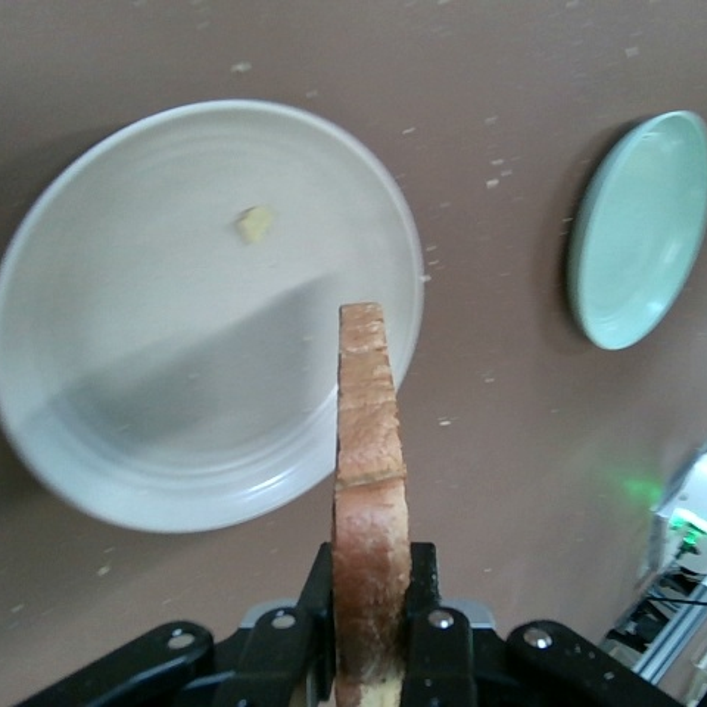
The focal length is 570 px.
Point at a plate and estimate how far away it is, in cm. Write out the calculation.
Location: (176, 279)
Edges: (62, 495), (341, 130)
Apparent size = √((341 - 62)² + (495 - 130)²) = 459 px
Physical size ≈ 19.4 cm
Distance = focal length · physical size / apparent size = 570 · 19.4 / 459 = 24.1 cm
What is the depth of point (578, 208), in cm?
43.9
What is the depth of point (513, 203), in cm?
38.7
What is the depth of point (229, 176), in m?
0.24
